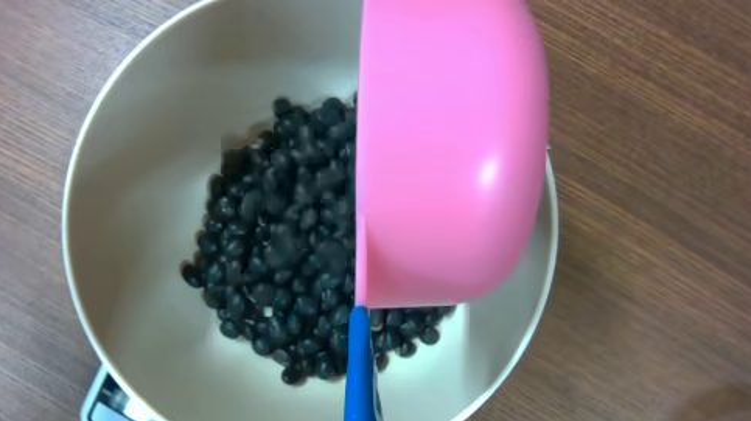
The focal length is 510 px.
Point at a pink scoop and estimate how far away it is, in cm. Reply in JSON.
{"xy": [454, 95], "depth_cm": 10.0}
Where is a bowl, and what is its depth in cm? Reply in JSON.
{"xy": [240, 52], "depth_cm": 19.5}
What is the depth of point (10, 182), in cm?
28.2
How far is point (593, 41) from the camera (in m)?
0.265
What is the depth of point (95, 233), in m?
0.184
